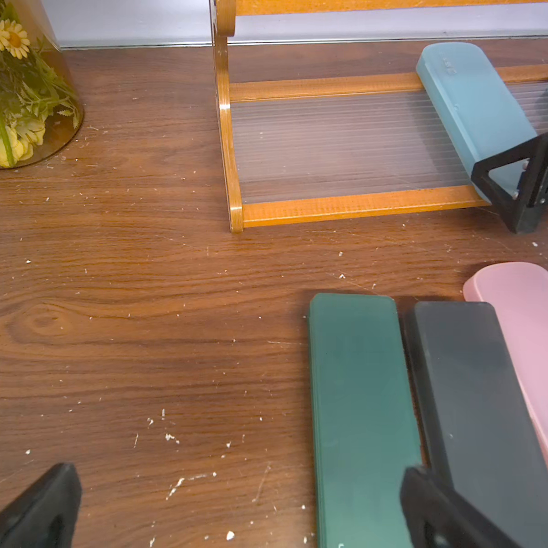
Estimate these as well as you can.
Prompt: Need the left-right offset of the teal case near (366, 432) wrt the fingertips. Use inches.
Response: right: 3.2 inches

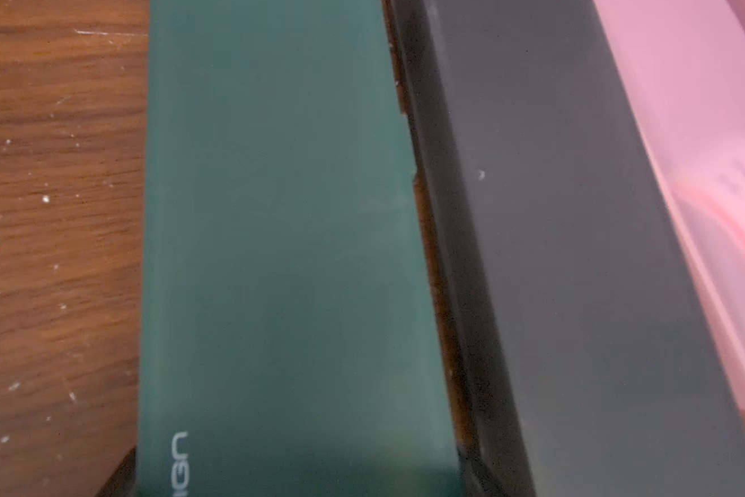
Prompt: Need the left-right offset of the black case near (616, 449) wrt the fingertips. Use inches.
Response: right: 3.0 inches

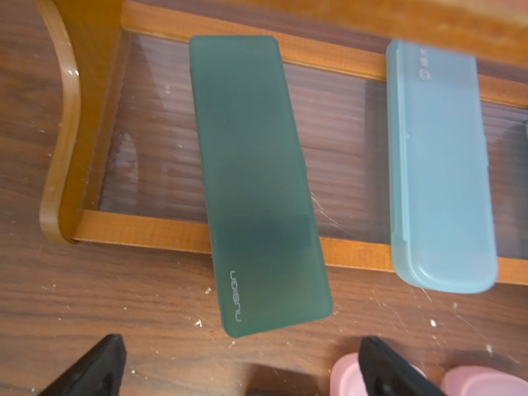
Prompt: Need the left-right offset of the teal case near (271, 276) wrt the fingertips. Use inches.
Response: right: 0.5 inches

